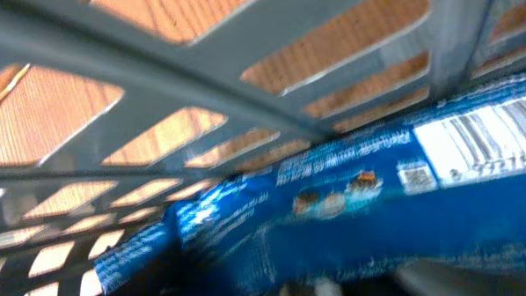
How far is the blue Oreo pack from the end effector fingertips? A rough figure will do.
2in

